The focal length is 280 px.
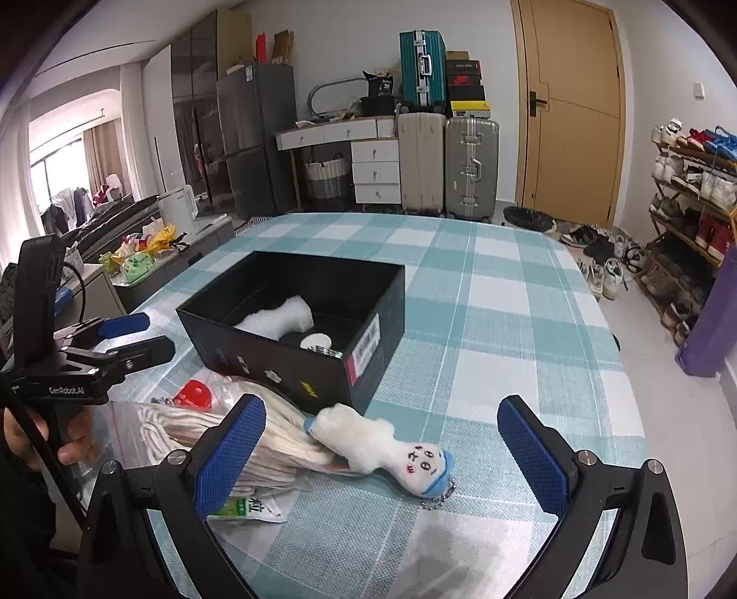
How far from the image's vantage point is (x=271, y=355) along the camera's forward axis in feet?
0.580

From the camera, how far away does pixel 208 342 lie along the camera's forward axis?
8.26 inches

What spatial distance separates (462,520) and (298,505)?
4.10 inches

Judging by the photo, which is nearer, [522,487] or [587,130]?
[522,487]

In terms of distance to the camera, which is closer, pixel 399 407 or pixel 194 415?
pixel 194 415

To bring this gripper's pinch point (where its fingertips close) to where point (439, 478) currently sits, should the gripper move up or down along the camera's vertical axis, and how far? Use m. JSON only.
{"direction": "down", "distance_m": 0.056}

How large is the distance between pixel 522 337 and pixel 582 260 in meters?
1.538

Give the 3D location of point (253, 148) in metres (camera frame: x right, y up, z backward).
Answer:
(-1.057, 1.403, -1.838)

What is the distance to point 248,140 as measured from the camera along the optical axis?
1808 mm

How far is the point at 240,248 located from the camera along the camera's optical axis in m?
0.506

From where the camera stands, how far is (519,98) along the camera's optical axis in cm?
145.2

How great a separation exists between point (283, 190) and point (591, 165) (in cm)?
257.6

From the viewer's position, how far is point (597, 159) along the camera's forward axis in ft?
4.855

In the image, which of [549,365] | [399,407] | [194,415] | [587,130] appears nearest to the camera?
[194,415]

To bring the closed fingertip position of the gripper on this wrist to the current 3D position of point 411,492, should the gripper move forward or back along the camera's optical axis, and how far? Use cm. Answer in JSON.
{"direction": "forward", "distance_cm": 2.6}

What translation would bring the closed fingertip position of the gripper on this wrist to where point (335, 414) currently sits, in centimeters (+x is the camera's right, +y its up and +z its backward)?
(-2.9, -2.0, -3.0)

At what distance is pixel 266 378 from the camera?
0.200 m

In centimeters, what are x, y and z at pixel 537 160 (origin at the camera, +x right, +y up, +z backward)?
(121.8, 124.5, -171.5)

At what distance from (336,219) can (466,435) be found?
53.2cm

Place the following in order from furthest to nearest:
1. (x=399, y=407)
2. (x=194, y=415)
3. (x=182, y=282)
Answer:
1. (x=182, y=282)
2. (x=399, y=407)
3. (x=194, y=415)

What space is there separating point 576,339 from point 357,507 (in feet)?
0.873

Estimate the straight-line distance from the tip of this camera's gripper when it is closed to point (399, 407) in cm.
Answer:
8.8

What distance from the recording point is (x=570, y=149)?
5.039 ft

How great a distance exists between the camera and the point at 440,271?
38.1 centimetres

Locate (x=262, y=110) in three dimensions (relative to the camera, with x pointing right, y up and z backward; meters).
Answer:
(-0.943, 1.644, -1.623)

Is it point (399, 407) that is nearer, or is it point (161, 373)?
point (399, 407)

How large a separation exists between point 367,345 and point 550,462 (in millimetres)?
138
